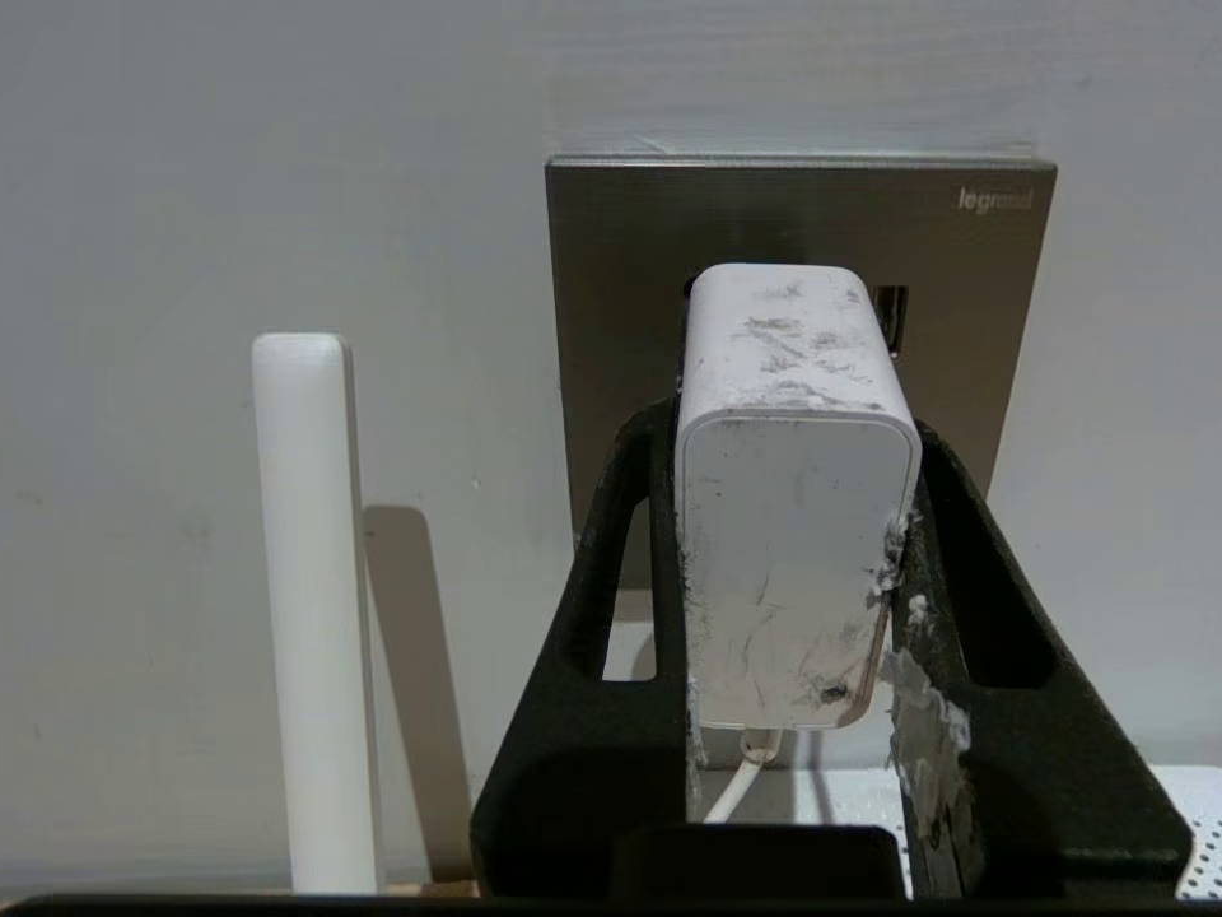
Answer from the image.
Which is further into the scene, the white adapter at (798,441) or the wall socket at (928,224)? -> That's the wall socket.
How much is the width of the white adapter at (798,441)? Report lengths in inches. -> Just about 1.1 inches.
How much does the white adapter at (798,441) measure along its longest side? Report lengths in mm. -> 69 millimetres or so.
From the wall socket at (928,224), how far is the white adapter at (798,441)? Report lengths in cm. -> Somewhere around 6.1 centimetres.
